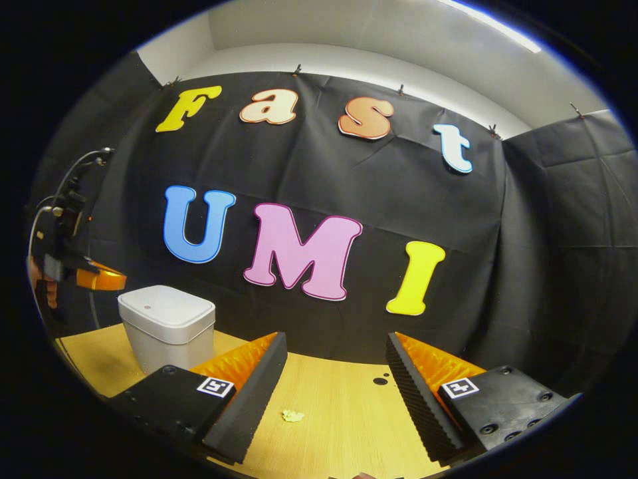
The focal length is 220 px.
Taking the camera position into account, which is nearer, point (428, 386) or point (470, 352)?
point (428, 386)

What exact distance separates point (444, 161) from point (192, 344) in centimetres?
103.6

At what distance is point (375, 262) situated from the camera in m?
0.66

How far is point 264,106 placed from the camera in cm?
69.9

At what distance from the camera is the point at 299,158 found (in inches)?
26.63

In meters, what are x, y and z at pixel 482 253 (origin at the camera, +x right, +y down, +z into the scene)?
(0.651, 0.060, 0.665)

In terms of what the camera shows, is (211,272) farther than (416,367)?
Yes

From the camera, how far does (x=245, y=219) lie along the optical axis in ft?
2.20

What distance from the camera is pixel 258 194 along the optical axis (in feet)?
2.21

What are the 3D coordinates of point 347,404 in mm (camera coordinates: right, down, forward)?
(73, 541, 433)

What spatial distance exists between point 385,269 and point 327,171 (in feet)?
1.34

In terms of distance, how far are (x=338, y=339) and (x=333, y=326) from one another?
7.0cm

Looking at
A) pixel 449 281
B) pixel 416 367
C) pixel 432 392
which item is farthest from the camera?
pixel 449 281

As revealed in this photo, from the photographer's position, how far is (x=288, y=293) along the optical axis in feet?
2.20

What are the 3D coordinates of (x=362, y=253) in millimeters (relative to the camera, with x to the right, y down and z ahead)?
(137, 49, 660)

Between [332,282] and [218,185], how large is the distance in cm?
54.4

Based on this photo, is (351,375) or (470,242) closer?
(351,375)

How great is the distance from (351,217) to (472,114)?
1.09 metres

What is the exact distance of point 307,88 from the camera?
71.5 cm

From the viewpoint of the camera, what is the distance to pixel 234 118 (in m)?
0.69

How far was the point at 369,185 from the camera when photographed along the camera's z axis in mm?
678

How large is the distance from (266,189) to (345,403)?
802 mm

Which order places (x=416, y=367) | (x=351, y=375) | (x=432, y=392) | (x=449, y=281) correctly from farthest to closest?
(x=449, y=281) > (x=351, y=375) > (x=416, y=367) > (x=432, y=392)
